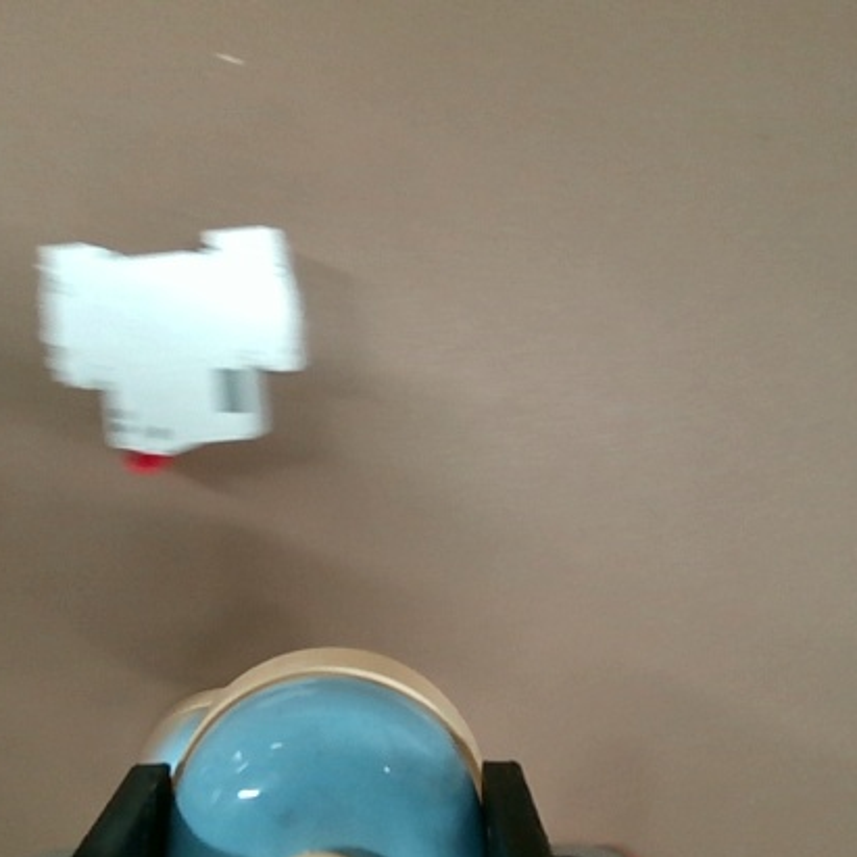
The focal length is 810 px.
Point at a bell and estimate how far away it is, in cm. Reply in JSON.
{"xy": [326, 835], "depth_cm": 12.8}
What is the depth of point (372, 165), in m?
0.283
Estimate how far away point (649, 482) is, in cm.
29.9
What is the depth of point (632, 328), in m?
0.292
